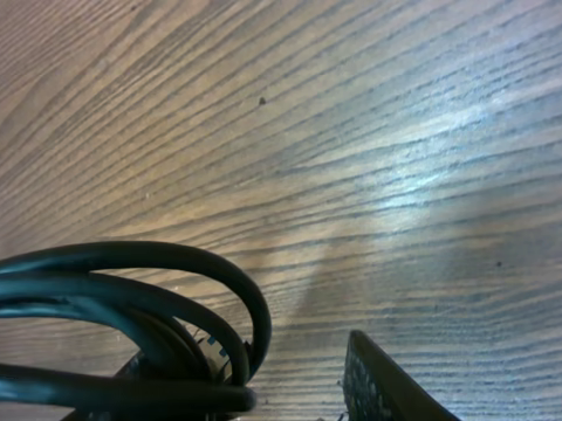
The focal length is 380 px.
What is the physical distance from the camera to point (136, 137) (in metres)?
0.222

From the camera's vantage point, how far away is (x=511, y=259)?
14.5 cm

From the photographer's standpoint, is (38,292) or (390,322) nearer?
(38,292)

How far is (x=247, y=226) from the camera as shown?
193mm

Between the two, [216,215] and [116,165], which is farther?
[116,165]

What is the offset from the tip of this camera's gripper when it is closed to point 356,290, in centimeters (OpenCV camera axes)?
(3.5, 0.2, 7.6)

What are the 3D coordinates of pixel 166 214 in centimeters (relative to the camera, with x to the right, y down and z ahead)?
(-6.5, 0.2, 21.4)

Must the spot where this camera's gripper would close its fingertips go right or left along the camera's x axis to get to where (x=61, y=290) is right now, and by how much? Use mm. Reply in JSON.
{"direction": "left", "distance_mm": 40}

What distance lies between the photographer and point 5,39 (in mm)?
273

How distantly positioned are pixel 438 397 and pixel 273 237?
0.324 feet

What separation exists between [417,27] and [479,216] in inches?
3.20

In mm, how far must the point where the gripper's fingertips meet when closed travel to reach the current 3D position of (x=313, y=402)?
105

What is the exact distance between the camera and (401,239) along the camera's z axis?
0.531 ft

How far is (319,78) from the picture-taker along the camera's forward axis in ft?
0.572

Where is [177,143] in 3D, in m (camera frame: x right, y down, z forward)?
(-0.057, -0.037, 0.209)

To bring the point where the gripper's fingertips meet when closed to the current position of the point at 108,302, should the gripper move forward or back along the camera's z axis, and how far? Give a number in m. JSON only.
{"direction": "back", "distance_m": 0.021}

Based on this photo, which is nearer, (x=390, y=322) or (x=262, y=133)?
(x=390, y=322)

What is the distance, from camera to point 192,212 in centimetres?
20.7

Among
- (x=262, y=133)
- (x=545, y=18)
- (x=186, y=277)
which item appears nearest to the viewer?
(x=545, y=18)

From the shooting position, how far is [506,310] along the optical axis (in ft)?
0.480

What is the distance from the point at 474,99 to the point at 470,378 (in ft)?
0.364

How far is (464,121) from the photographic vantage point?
15.0cm

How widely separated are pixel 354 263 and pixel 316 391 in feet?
0.213

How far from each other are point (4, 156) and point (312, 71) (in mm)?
244

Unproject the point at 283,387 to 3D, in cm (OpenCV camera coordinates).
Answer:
(0.1, 8.8, 18.7)

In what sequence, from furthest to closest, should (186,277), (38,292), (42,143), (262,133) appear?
(42,143), (186,277), (262,133), (38,292)

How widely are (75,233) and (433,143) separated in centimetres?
22.2
